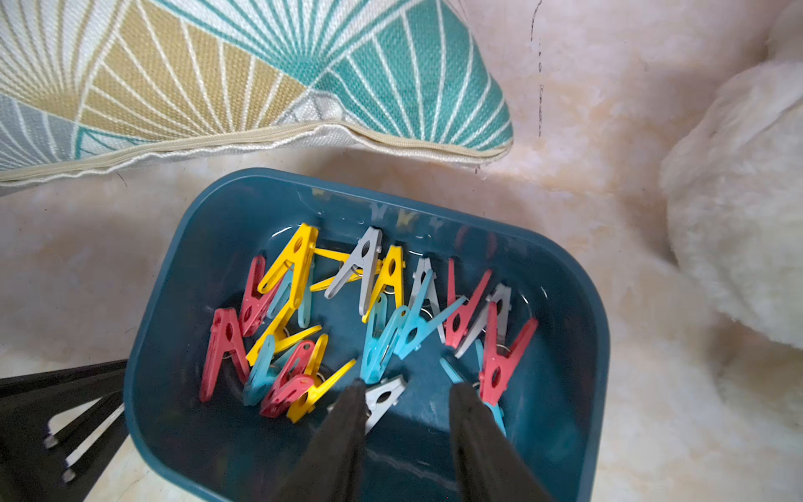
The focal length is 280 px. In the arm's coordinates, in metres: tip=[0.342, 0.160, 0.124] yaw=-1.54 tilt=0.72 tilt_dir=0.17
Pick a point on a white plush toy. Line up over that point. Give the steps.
White plush toy: at (732, 171)
Spot straight below the gripper: (424, 363)
Error right in the picture: about 0.142 m
Error up in the picture: about 0.087 m
Picture right, in the arm's axes = (cos(yaw), sin(yaw)) = (cos(-1.54), sin(-1.54)) = (0.031, -1.000)
Picture up, in the arm's axes = (-sin(yaw), cos(yaw)) = (1.000, 0.031)
Move = error right * picture right + error up * picture up = 0.142 * (0.031, -1.000) + 0.087 * (1.000, 0.031) = (0.091, -0.139) m
Target = tip + move = (0.342, 0.160) + (0.091, -0.139) = (0.433, 0.021) m
Length of the move = sqrt(0.091^2 + (-0.139)^2) = 0.166 m
Lined up before moving (within 0.02 m)? 0.166 >= 0.02, so no
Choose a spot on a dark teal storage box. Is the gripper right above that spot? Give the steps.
Dark teal storage box: at (224, 452)
Spot straight below the gripper: (424, 363)
Error right in the picture: about -0.115 m
Error up in the picture: about -0.042 m
Picture right, in the arm's axes = (cos(yaw), sin(yaw)) = (cos(-1.54), sin(-1.54)) = (0.031, -1.000)
Picture up, in the arm's axes = (-sin(yaw), cos(yaw)) = (1.000, 0.031)
Move = error right * picture right + error up * picture up = -0.115 * (0.031, -1.000) + (-0.042) * (1.000, 0.031) = (-0.046, 0.114) m
Target = tip + move = (0.342, 0.160) + (-0.046, 0.114) = (0.296, 0.274) m
Length of the move = sqrt((-0.046)^2 + 0.114^2) = 0.123 m
Lined up (within 0.02 m)? 0.123 >= 0.02, so no
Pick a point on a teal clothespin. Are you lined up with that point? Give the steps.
Teal clothespin: at (408, 344)
Spot straight below the gripper: (424, 363)
Error right in the picture: about -0.009 m
Error up in the picture: about 0.014 m
Picture right, in the arm's axes = (cos(yaw), sin(yaw)) = (cos(-1.54), sin(-1.54)) = (0.031, -1.000)
Picture up, in the arm's axes = (-sin(yaw), cos(yaw)) = (1.000, 0.031)
Move = error right * picture right + error up * picture up = -0.009 * (0.031, -1.000) + 0.014 * (1.000, 0.031) = (0.014, 0.009) m
Target = tip + move = (0.342, 0.160) + (0.014, 0.009) = (0.356, 0.169) m
Length of the move = sqrt(0.014^2 + 0.009^2) = 0.017 m
Lined up (within 0.02 m)? 0.017 < 0.02, so yes
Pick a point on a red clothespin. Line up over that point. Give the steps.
Red clothespin: at (224, 339)
Spot straight below the gripper: (424, 363)
Error right in the picture: about -0.141 m
Error up in the picture: about 0.015 m
Picture right, in the arm's axes = (cos(yaw), sin(yaw)) = (cos(-1.54), sin(-1.54)) = (0.031, -1.000)
Picture up, in the arm's axes = (-sin(yaw), cos(yaw)) = (1.000, 0.031)
Move = error right * picture right + error up * picture up = -0.141 * (0.031, -1.000) + 0.015 * (1.000, 0.031) = (0.011, 0.141) m
Target = tip + move = (0.342, 0.160) + (0.011, 0.141) = (0.353, 0.301) m
Length of the move = sqrt(0.011^2 + 0.141^2) = 0.141 m
Lined up before moving (within 0.02 m)? 0.141 >= 0.02, so no
